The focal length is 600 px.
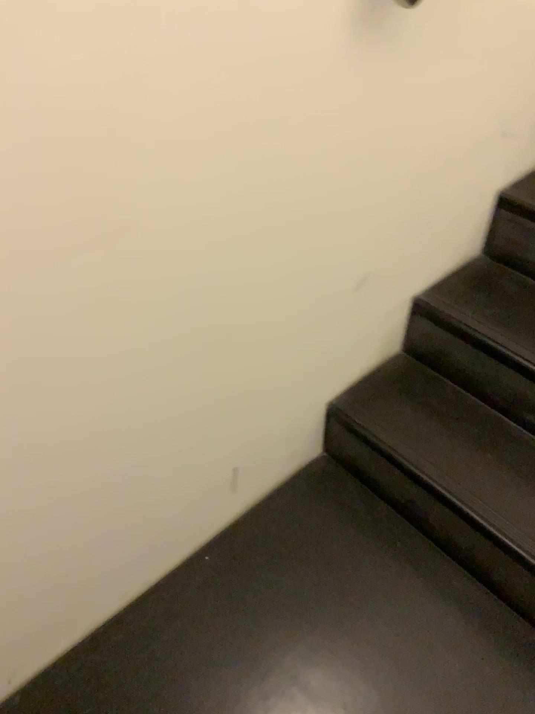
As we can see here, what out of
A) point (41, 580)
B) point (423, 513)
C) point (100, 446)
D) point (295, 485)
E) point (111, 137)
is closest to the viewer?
point (111, 137)

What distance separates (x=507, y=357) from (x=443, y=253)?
299mm

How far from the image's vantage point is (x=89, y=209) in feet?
2.23

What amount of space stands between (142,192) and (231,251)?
20 cm

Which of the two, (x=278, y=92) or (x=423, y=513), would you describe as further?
(x=423, y=513)

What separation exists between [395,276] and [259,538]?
2.13 ft

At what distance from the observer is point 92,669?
3.72 feet

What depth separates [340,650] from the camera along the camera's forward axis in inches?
45.3

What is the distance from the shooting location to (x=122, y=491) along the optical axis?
1012 millimetres

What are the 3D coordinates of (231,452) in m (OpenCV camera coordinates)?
(-0.07, 0.20, 1.20)

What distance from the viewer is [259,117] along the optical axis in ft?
2.56

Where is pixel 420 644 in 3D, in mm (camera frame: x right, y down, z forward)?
(299, 570, 1160)

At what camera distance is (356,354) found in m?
1.37

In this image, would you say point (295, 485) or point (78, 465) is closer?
point (78, 465)

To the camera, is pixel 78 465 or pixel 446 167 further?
pixel 446 167

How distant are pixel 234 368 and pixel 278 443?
33 cm

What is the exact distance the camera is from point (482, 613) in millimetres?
1202

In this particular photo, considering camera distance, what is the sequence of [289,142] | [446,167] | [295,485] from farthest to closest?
1. [295,485]
2. [446,167]
3. [289,142]

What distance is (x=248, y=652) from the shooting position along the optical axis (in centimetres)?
115

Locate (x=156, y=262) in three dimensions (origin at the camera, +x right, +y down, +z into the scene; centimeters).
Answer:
(-15, -12, 79)

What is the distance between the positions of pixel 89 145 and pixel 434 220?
853 mm

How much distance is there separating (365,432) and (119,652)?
67 cm

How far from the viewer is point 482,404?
4.45ft
